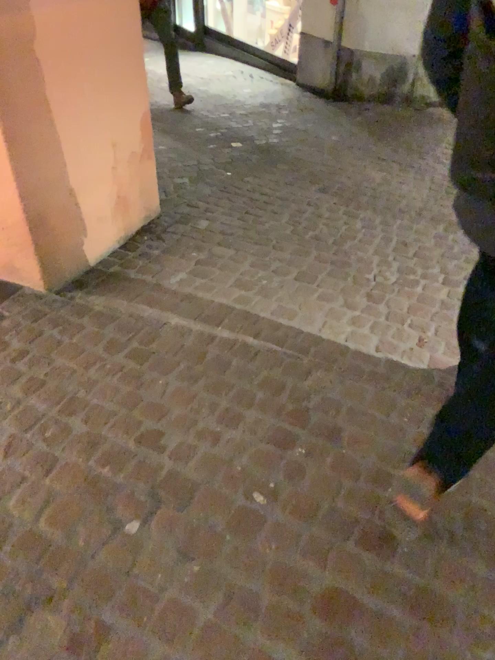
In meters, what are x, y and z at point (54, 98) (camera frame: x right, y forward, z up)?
(-0.72, 2.03, 0.84)

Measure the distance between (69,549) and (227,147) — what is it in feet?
10.8

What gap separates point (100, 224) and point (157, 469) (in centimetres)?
134

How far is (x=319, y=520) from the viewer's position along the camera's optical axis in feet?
4.85

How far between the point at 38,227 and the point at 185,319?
0.68m

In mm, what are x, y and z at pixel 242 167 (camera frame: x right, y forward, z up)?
(-28, 3691, 1054)

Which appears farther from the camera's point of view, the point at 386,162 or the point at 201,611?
the point at 386,162

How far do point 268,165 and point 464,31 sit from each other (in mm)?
2837

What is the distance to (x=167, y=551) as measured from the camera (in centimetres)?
138

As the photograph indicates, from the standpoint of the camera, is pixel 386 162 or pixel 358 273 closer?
pixel 358 273

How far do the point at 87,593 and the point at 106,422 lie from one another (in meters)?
0.54

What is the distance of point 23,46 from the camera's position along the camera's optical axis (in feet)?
6.06

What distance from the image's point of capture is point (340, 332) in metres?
2.20

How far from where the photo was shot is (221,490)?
154 cm

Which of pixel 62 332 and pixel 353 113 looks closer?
pixel 62 332

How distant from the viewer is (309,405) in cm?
184

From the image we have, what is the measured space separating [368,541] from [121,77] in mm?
2118

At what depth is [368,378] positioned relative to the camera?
1980 millimetres

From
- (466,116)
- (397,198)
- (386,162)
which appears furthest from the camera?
(386,162)

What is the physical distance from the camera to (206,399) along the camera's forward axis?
1833 millimetres

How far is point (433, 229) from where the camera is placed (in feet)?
9.98

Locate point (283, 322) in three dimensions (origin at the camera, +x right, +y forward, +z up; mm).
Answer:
(153, 2234, 3)

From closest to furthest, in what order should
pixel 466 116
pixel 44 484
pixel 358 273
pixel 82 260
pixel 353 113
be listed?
1. pixel 466 116
2. pixel 44 484
3. pixel 82 260
4. pixel 358 273
5. pixel 353 113
